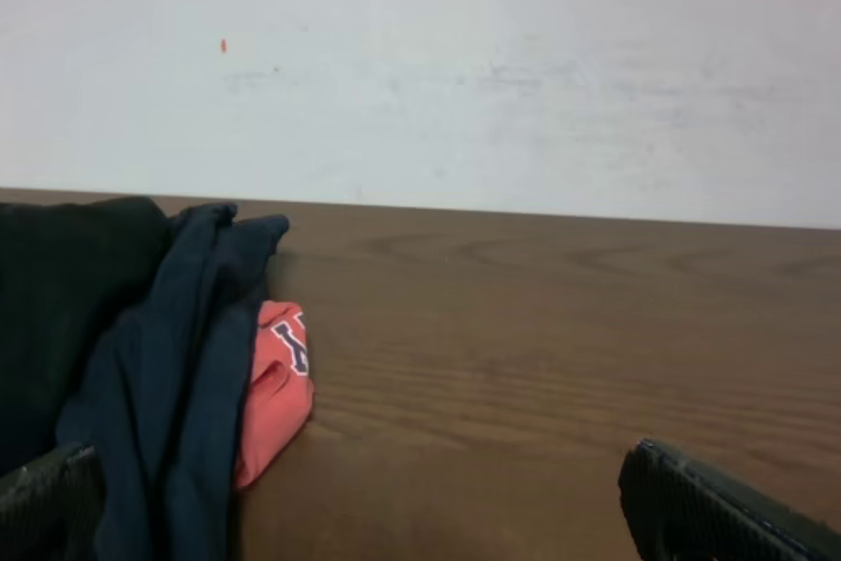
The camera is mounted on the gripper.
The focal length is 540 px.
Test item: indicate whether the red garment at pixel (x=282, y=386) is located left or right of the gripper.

left

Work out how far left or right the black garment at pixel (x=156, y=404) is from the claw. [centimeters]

left: 9.5 cm

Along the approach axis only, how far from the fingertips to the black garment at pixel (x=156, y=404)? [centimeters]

12.3 cm

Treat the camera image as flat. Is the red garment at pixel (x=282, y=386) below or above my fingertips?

above

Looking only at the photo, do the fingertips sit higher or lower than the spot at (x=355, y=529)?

higher

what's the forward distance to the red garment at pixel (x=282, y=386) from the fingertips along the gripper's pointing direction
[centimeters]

18.5 cm

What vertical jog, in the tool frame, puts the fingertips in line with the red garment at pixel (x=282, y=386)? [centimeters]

down: 12.2 cm

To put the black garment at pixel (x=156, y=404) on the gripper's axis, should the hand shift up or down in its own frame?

down

